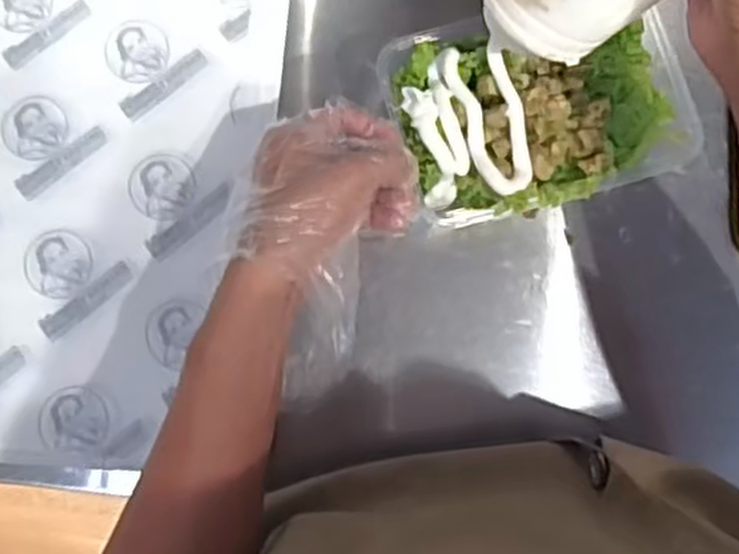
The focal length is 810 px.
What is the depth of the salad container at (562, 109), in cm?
48.1
